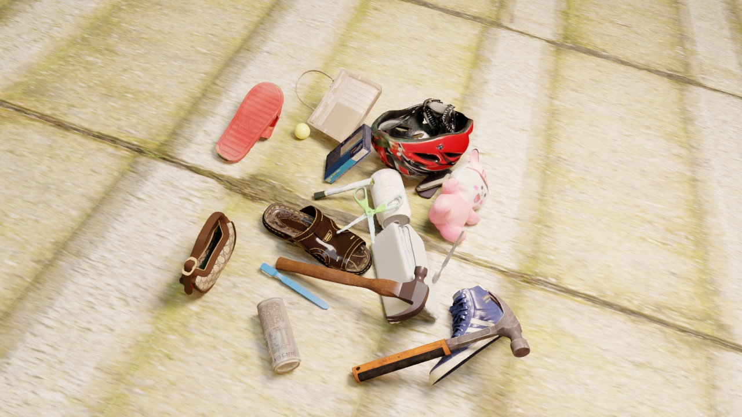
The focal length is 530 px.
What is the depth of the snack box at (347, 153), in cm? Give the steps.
Edges: (324, 174), (371, 133)
Physical size across the view ≈ 14.7 cm
Apparent size = √((371 − 324)² + (174 − 133)²) = 62 px
Distance = focal length × physical size ÷ apparent size = 530 × 14.7 ÷ 62 = 125.7 cm
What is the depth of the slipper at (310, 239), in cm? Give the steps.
Edges: (269, 205), (370, 267)
Physical size across the view ≈ 25.3 cm
Apparent size = √((370 − 269)² + (267 − 205)²) = 119 px
Distance = focal length × physical size ÷ apparent size = 530 × 25.3 ÷ 119 = 112.7 cm
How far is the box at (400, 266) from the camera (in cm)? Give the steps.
Edges: (408, 224), (429, 317)
Physical size across the view ≈ 20.1 cm
Apparent size = √((429 − 408)² + (317 − 224)²) = 95 px
Distance = focal length × physical size ÷ apparent size = 530 × 20.1 ÷ 95 = 112.1 cm
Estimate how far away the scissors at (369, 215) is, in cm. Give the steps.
Edges: (393, 196), (372, 244)
Physical size across the view ≈ 11.2 cm
Apparent size = √((393 − 372)² + (244 − 196)²) = 52 px
Distance = focal length × physical size ÷ apparent size = 530 × 11.2 ÷ 52 = 114.2 cm
